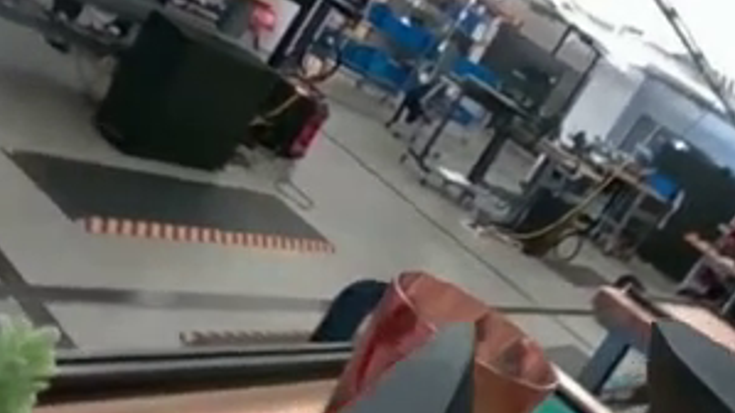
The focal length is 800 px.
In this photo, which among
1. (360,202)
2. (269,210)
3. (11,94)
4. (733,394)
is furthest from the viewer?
(360,202)

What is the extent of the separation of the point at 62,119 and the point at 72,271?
4.266 feet

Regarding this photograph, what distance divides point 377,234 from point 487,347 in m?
4.166

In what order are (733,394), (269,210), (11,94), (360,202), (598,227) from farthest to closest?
(598,227)
(360,202)
(269,210)
(11,94)
(733,394)

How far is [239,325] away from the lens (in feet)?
8.865

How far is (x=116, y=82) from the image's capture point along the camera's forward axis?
3.701 meters

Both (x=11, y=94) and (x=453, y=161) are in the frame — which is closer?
(x=11, y=94)

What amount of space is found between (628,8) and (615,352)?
4057 millimetres

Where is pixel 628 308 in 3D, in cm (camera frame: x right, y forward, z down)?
(61.5, 180.4, 24.1)

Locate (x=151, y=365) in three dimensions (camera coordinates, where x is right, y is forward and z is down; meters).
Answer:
(-0.119, 0.475, 0.090)

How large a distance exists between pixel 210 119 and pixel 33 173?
1.032 meters

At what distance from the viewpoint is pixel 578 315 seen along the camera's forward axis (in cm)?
503.1

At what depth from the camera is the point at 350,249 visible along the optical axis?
401.7 centimetres

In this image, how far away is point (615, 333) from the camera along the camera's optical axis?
1.816 m

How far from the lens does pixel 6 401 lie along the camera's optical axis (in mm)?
194

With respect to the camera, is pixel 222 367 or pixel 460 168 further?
pixel 460 168

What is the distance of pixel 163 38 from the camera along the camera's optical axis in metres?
3.615

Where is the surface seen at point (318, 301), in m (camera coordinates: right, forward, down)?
(-0.179, 3.235, 0.378)

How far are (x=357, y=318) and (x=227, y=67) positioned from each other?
10.276ft

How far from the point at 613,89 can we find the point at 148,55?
323.7 centimetres

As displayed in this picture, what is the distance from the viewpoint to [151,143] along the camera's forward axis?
367.5cm

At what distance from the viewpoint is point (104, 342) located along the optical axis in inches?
86.69

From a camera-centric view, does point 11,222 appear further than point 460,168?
No
